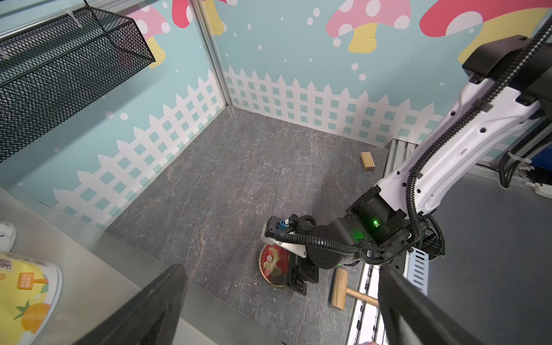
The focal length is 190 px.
Which has the larger distance to the camera, the surface at (435, 283) or the surface at (167, 28)?
the surface at (167, 28)
Which has the larger distance to the camera, the surface at (313, 277) or the surface at (162, 227)?
the surface at (162, 227)
Which has the larger distance to the camera, the surface at (190, 44) or the surface at (178, 294)?
the surface at (190, 44)
